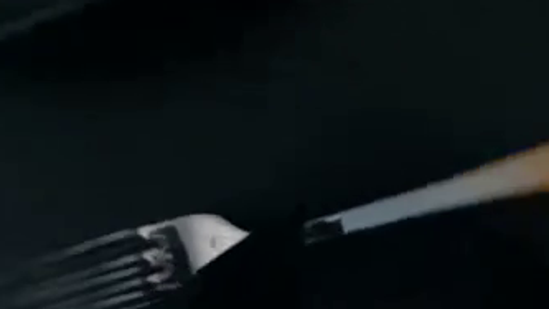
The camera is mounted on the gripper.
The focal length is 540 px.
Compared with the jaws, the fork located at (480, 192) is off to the right.
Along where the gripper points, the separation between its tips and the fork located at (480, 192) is 0.016 m.
